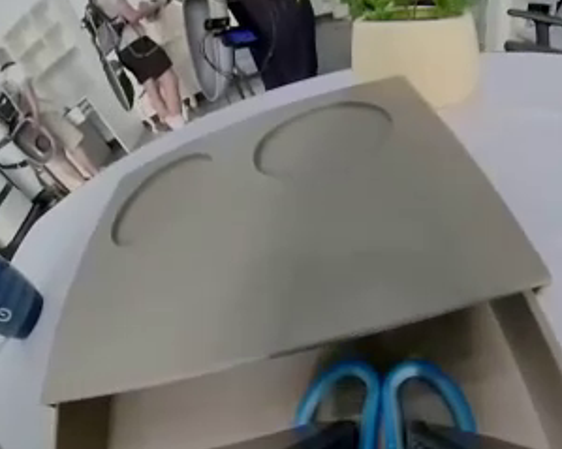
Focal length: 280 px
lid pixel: (286, 235)
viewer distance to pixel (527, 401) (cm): 6.6
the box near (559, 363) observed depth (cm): 4.9
